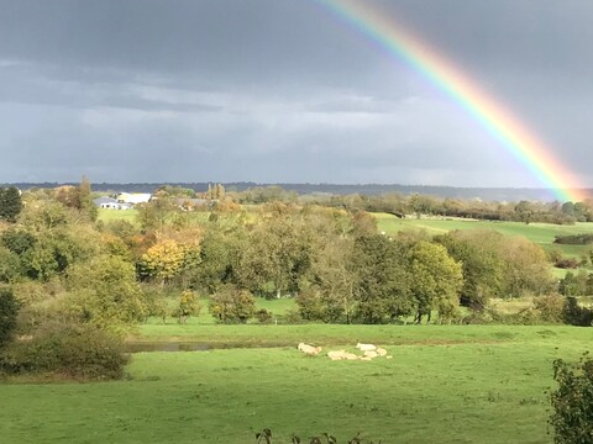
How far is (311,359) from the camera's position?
77.1 meters

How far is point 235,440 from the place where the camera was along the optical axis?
42.1m

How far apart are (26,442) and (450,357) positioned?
1732 inches

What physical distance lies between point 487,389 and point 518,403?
21.3 feet

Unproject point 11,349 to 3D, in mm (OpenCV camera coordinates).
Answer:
(-21145, 9322, 67230)

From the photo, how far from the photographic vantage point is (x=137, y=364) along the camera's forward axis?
7295 centimetres

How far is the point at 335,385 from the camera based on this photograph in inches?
2435

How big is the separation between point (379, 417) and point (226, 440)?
10364 mm

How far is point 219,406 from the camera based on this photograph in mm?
53640

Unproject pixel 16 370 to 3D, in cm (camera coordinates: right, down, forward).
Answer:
(-2070, 1083, 6717)

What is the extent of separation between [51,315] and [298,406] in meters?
32.6

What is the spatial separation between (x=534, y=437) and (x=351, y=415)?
11.2 m

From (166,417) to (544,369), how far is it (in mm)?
34028

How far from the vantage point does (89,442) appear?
1697 inches

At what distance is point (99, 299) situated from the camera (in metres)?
80.6

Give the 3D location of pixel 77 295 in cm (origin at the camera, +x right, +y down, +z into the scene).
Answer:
(-1985, 648, 8136)

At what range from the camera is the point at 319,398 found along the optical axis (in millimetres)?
55619

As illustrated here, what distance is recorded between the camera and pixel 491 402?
53905mm
